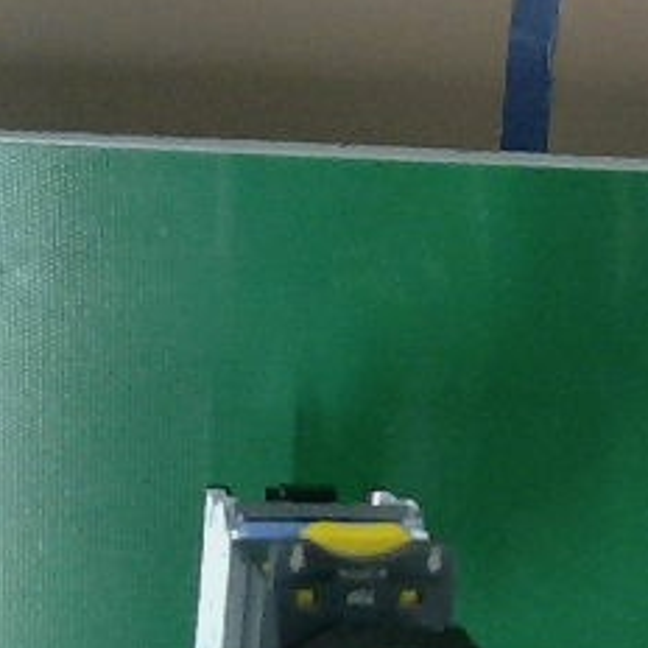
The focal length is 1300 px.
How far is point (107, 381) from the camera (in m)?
0.223
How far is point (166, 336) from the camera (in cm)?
22.1
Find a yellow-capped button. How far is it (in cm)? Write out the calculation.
Pixel: (356, 540)
Opposite edges: (305, 538), (408, 543)
Span in the image = √((408 − 305)² + (543 − 538)²) = 103 px
Actual span ≈ 1.4 cm
Distance = focal length × actual span / span in the image = 1300 × 1.4 / 103 = 17.7 cm
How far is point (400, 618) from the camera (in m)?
0.173
